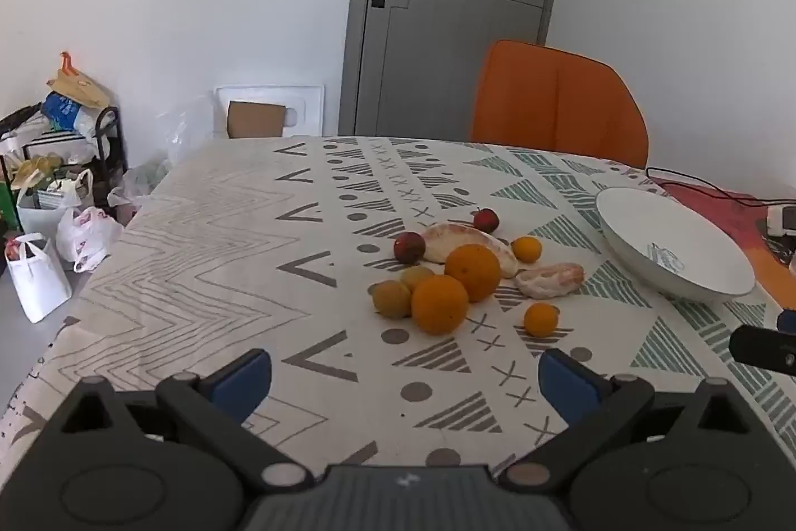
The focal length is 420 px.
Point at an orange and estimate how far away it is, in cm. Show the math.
Location: (440, 298)
Edge pixels: (439, 275), (439, 334)
Span in pixels = 334 - 275 = 59 px
True span ≈ 3.9 cm
Depth = focal length × true span / span in pixels = 420 × 3.9 / 59 = 27.8 cm
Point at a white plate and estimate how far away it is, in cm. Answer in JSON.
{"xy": [671, 246], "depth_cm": 41.7}
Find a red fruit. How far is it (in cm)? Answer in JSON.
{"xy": [410, 246], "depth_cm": 32.3}
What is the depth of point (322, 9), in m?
1.416
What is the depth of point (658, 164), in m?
1.109
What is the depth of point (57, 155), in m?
1.270
